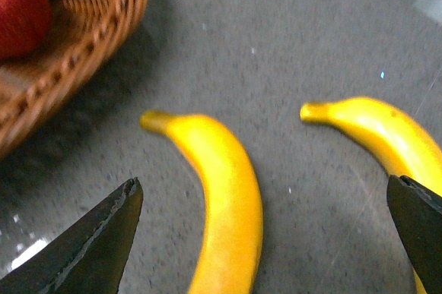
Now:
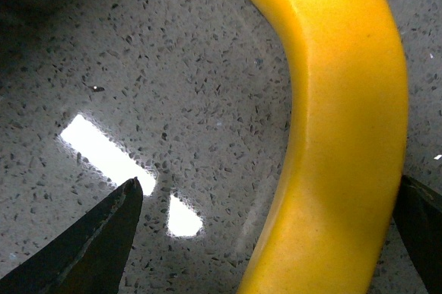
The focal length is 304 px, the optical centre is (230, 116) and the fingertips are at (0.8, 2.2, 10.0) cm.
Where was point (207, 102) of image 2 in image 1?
[153, 218]
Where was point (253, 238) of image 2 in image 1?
out of view
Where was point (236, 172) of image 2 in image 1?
[168, 266]
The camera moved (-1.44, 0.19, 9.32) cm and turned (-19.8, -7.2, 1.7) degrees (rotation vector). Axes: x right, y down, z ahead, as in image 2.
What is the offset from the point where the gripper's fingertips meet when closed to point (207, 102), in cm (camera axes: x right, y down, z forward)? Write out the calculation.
Same point in image 1: (153, 218)
Lens distortion: small
Corrected for the turn = (153, 218) rotated by (19.8, 7.2, -1.7) degrees = (197, 110)
Parallax in x = 197 - 207 = -10 px
Pixels from centre = 197 - 230 = -33 px
Depth = (focal length · move right - pixels from centre · move ahead) / parallax = (304 · (-1.44) - (-33) · 9.32) / (-10) = (-437.76 - (-307.56)) / (-10) = -130.2 / (-10) = 13.0 cm
Right of the camera = (x - centre x) · depth / focal length = (207 - 230) · 13.0 / 304 = -1.0 cm
Down from the camera = (y - centre y) · depth / focal length = (102 - 116) · 13.0 / 304 = -0.6 cm
From the fingertips = (right, down, depth) - fingertips = (-1.0, -0.6, 13.0) - (0.8, 2.2, 10.0) = (-1.8, -2.8, 3.0) cm
Is that point where the fingertips would close? no
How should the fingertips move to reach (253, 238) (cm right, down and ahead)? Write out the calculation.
Same point in image 1: out of view, so can't triangulate
Depth ≈ 12.1 cm
Right of the camera = (x - centre x) · depth / focal length = (253 - 230) · 12.1 / 304 = 0.9 cm
Down from the camera = (y - centre y) · depth / focal length = (238 - 116) · 12.1 / 304 = 4.9 cm
From the fingertips = (right, down, depth) - fingertips = (0.9, 4.9, 12.1) - (0.8, 2.2, 10.0) = (0.1, 2.7, 2.1) cm
Is that point where the fingertips would close? no
